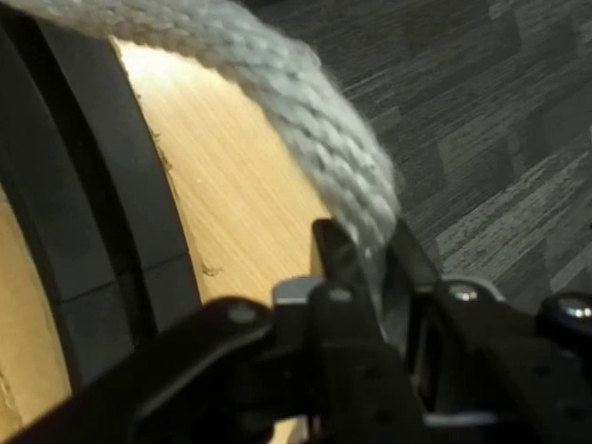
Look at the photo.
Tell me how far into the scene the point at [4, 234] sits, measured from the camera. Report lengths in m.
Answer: It's about 0.268 m away.
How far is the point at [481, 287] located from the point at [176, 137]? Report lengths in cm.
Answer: roughly 27.8 cm
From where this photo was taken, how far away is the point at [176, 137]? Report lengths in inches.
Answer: It's 15.0 in away.
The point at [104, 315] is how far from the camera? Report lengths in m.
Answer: Roughly 0.280 m from the viewpoint.
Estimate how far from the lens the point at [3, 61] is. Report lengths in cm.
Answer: I'd estimate 24.9 cm.
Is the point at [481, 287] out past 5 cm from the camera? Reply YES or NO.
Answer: YES
